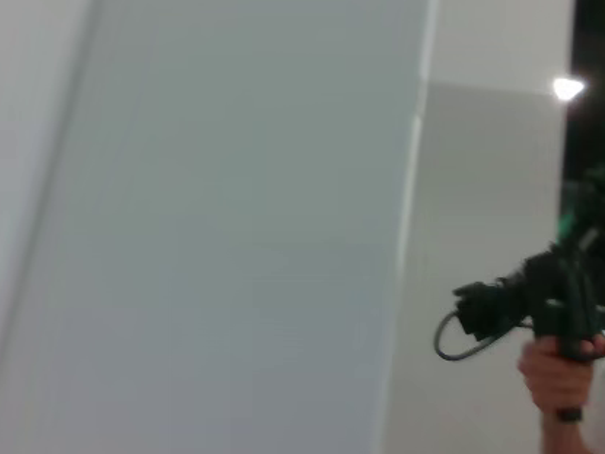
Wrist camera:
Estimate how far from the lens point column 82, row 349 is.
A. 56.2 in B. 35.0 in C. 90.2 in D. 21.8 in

B

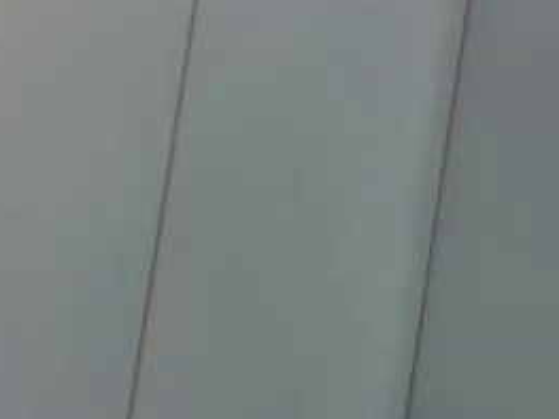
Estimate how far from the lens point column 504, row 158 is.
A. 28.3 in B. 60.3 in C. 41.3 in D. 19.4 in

C

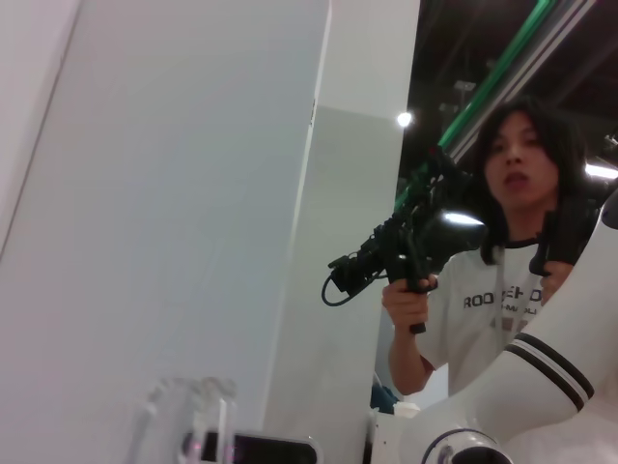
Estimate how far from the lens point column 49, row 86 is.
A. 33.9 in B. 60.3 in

A

